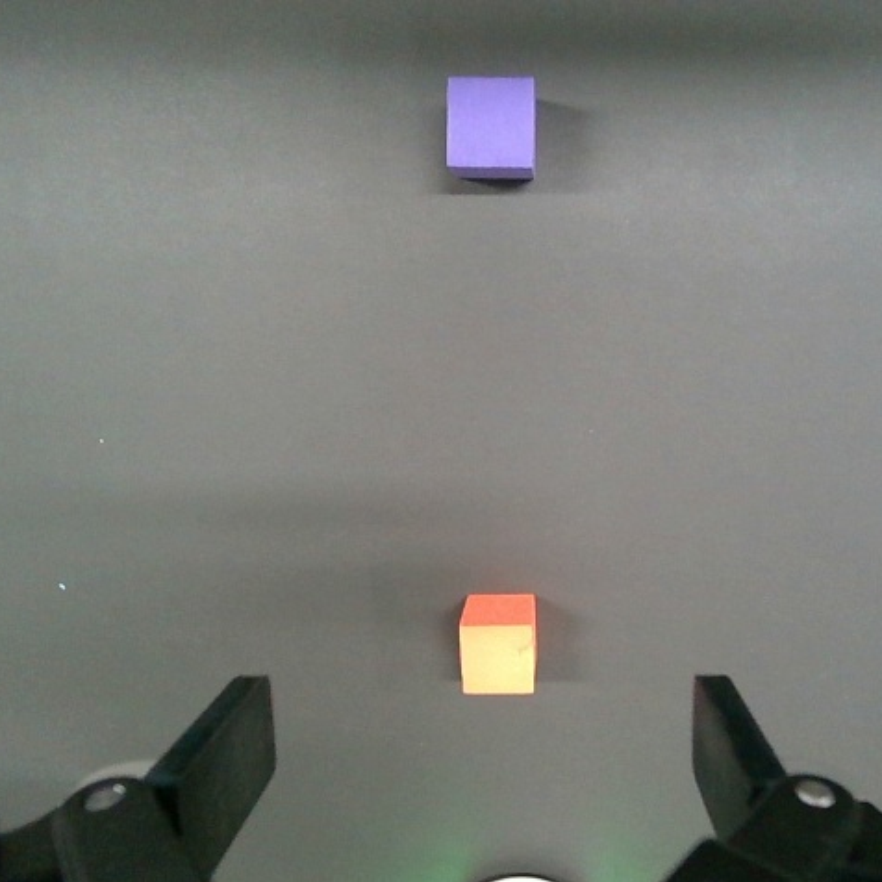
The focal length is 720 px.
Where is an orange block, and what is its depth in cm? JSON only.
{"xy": [499, 651], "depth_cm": 58.4}
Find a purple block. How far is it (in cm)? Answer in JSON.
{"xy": [488, 128], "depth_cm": 50.2}
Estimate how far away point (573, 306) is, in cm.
57.9
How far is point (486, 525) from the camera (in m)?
0.623
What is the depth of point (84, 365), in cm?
60.9
